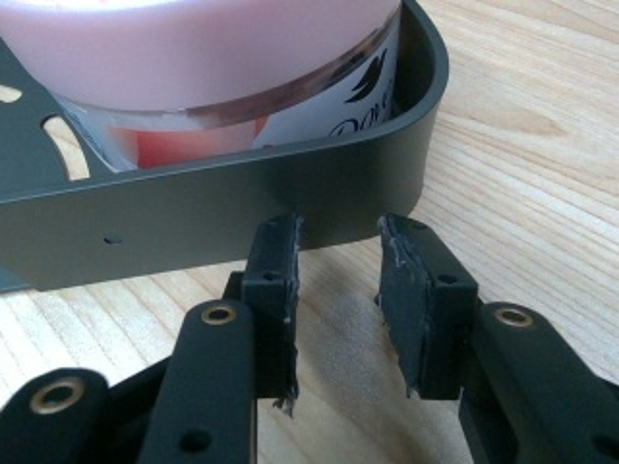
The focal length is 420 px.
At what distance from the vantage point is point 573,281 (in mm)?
109

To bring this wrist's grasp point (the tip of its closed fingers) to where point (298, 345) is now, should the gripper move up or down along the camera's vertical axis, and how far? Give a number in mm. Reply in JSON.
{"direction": "down", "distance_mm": 22}

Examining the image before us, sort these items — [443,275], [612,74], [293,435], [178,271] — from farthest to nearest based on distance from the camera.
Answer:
[612,74], [178,271], [293,435], [443,275]

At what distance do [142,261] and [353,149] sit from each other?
6.6 centimetres

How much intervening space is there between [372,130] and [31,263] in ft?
0.305

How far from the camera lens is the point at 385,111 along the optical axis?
109 mm

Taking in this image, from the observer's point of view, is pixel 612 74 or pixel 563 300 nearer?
pixel 563 300

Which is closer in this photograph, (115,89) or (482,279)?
(115,89)

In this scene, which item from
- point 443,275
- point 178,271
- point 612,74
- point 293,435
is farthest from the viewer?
point 612,74

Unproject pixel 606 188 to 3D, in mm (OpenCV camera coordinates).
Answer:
(86, -13, 123)

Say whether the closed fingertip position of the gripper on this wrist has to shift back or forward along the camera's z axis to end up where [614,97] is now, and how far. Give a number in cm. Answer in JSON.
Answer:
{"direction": "forward", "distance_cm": 2.8}

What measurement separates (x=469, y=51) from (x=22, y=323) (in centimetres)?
17.6

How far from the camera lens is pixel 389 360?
10.3 cm

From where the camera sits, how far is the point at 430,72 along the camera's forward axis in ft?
0.325

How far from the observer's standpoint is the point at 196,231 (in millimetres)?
105

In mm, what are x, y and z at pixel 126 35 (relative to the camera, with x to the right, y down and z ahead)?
(-28, -31, 64)

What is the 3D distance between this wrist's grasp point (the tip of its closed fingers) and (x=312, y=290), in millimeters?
11

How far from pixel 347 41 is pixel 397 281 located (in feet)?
0.154

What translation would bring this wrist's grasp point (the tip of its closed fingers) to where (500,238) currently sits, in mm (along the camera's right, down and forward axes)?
(47, -5, 5)

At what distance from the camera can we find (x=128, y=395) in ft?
0.201

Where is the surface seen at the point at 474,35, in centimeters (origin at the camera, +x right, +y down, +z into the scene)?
(6.4, -7.6, 16.4)

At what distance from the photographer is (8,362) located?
0.111 meters

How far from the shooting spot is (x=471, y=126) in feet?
0.459

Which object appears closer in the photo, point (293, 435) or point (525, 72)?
point (293, 435)

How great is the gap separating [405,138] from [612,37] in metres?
0.124

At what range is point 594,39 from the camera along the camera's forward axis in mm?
157

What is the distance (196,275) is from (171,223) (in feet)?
0.078
